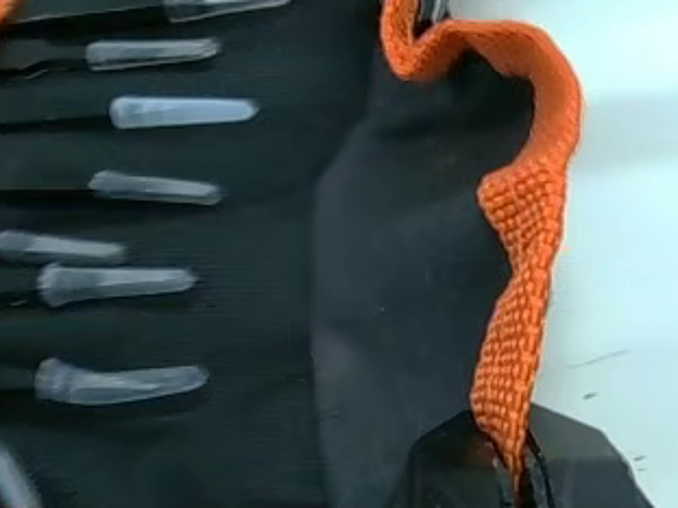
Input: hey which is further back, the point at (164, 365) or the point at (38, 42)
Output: Farther: the point at (38, 42)
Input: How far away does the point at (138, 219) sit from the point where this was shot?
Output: Roughly 17.5 centimetres.
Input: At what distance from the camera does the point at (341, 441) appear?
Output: Somewhere near 13.0 centimetres.
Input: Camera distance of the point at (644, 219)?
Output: Roughly 15.7 centimetres.
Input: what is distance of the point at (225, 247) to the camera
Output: Around 16.5 centimetres.
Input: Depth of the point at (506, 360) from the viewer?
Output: About 9.7 centimetres.
